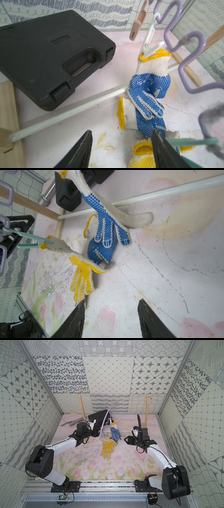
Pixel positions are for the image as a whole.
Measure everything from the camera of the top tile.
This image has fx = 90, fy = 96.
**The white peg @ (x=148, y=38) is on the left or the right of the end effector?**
right

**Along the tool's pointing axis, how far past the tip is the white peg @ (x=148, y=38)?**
11.8 cm

